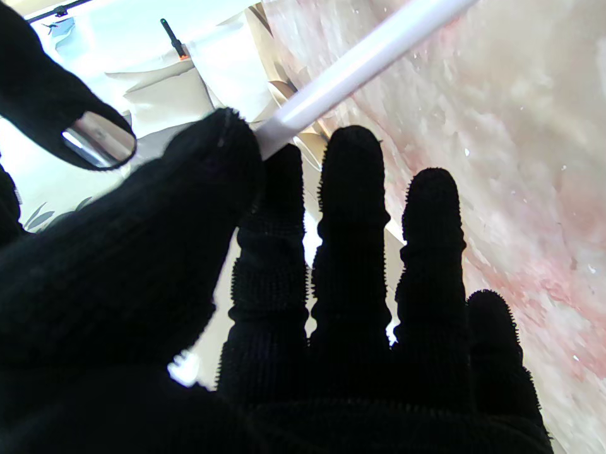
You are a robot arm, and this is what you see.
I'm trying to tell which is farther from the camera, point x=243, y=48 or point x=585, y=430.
Point x=243, y=48.
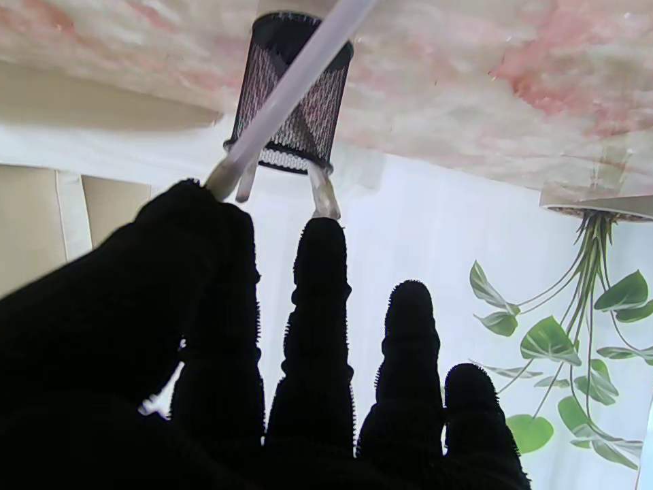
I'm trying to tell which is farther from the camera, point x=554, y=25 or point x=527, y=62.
Point x=527, y=62.
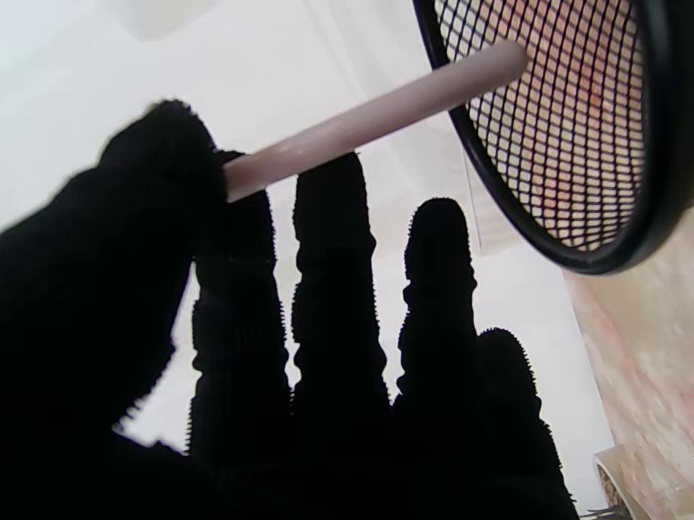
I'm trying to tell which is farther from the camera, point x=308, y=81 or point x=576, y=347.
Point x=576, y=347.
